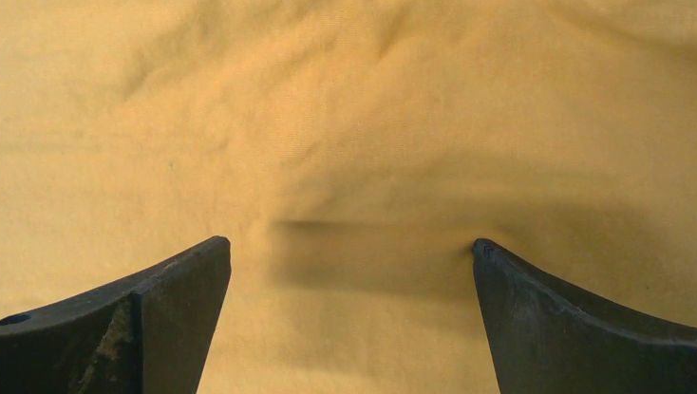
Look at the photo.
Measured in 3D, the distance from the spot at 75,393 to the spot at 288,170 is 11.3 cm.
Between the spot at 92,190 and the spot at 75,393, the one lying at greater depth is the spot at 92,190.
Relative to the spot at 498,268, the spot at 288,170 is further back by 5.5 cm.
From the look of it, the spot at 276,158 is 17.5 cm from the camera.
